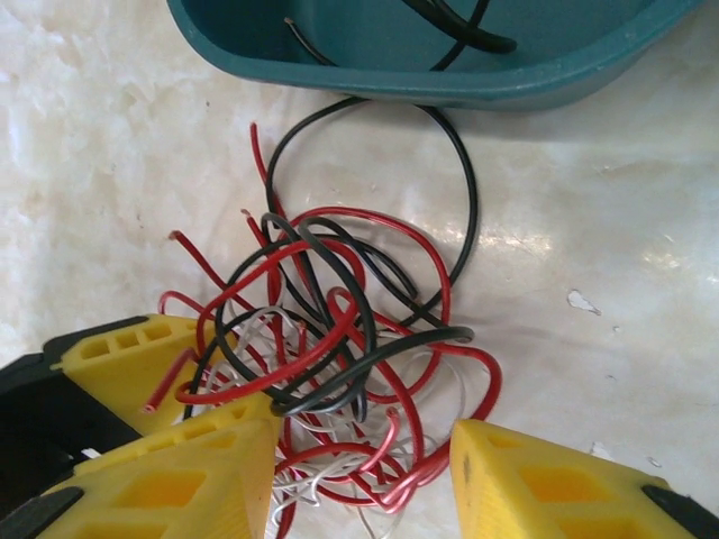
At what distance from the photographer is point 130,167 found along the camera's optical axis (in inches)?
10.03

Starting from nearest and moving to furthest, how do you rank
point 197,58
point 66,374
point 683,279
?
point 683,279 < point 66,374 < point 197,58

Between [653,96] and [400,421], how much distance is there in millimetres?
149

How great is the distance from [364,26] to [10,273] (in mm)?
312

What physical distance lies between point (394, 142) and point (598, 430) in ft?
0.434

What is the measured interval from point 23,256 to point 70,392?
20.6 centimetres

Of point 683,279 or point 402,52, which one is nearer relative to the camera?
point 683,279

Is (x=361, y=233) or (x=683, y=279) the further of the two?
(x=361, y=233)

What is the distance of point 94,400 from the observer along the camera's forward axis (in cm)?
17.2

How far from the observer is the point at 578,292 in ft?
0.506

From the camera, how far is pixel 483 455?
0.073 m

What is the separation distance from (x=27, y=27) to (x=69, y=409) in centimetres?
27.2

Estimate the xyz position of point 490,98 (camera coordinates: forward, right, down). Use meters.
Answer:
(0.103, 0.031, -0.041)

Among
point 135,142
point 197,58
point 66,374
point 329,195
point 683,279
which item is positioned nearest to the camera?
point 683,279

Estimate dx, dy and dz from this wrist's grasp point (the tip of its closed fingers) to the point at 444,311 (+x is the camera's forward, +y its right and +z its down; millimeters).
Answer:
(79, 32, -21)

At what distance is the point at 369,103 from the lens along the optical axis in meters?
0.185

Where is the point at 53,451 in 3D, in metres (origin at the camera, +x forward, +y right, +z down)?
(0.166, -0.116, 0.068)

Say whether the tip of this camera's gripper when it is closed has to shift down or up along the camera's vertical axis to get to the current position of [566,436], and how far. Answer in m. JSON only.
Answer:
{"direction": "down", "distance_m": 0.024}

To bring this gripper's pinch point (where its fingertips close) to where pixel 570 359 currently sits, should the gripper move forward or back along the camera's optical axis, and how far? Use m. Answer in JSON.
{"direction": "forward", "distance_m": 0.064}

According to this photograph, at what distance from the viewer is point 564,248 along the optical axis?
15.5cm

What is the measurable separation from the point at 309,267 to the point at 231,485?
133 mm

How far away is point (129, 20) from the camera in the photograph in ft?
0.811

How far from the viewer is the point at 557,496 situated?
0.072 m

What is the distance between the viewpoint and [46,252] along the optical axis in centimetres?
29.9

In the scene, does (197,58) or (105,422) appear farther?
(197,58)

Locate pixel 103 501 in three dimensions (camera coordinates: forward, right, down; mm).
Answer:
(60, -35, 31)

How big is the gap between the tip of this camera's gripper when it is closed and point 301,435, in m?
0.121
